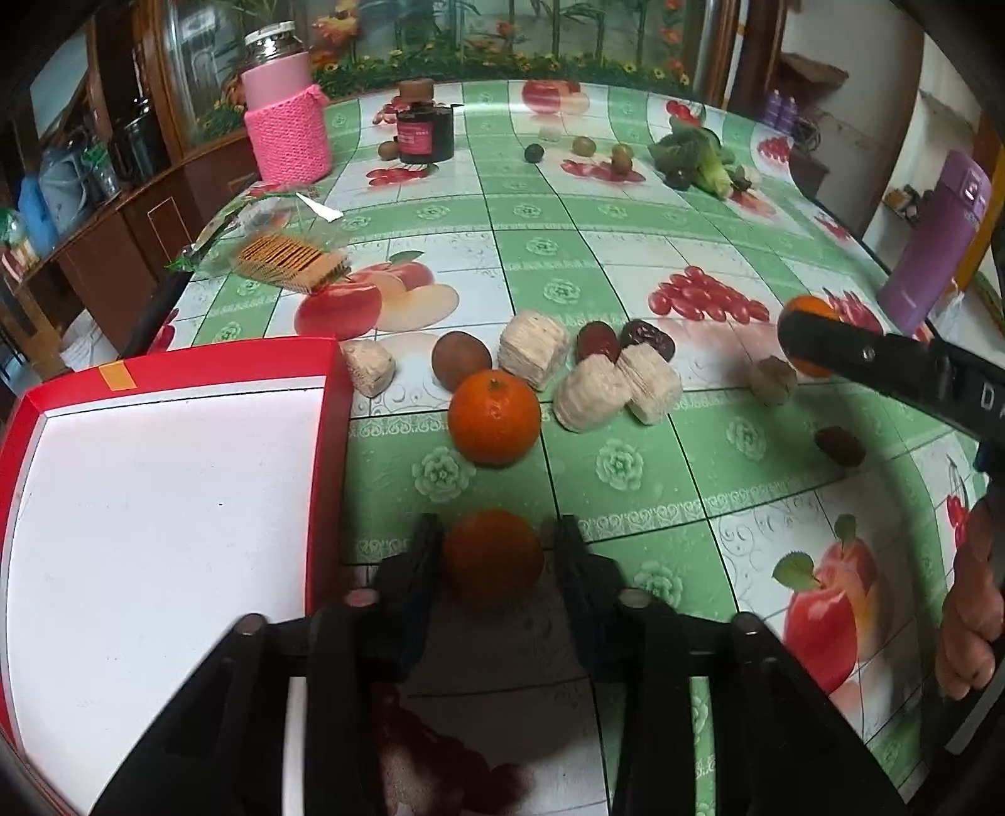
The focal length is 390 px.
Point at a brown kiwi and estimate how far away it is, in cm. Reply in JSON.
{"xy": [462, 359], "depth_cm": 14.4}
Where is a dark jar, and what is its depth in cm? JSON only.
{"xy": [424, 129], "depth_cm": 28.2}
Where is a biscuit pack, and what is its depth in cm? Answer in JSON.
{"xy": [289, 258], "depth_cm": 20.0}
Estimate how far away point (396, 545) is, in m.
0.12
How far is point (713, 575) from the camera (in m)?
0.12
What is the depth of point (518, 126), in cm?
38.0
